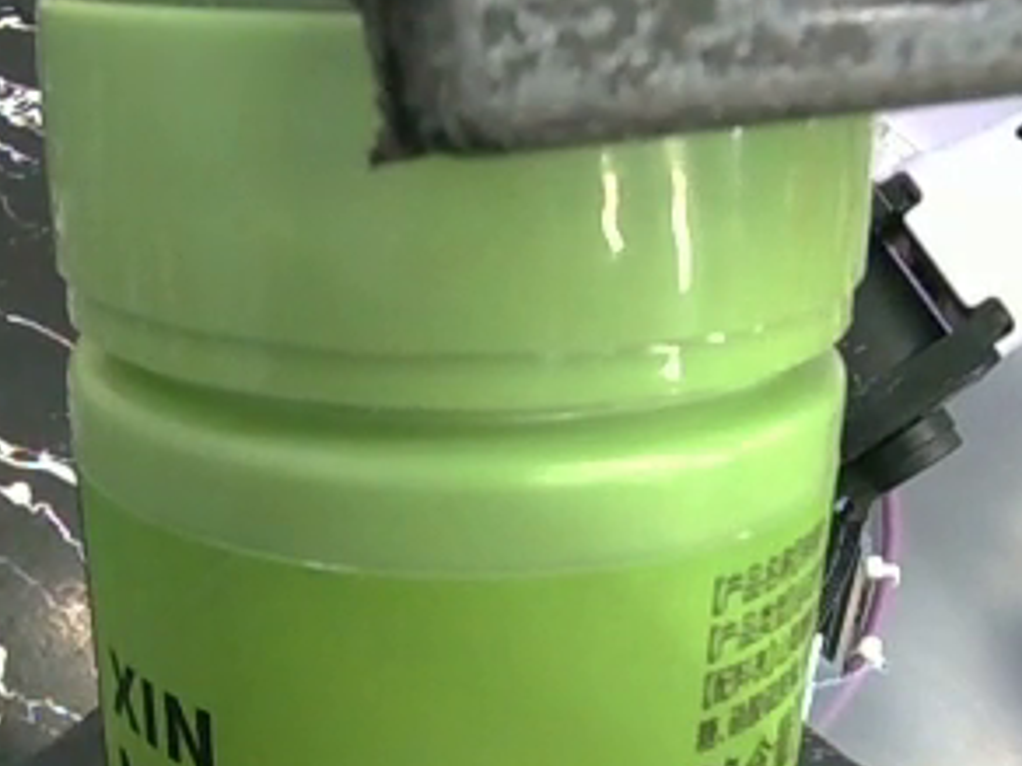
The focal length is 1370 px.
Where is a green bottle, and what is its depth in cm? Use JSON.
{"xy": [456, 445], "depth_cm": 6.7}
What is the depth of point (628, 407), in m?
0.068
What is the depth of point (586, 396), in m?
0.067
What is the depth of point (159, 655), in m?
0.079
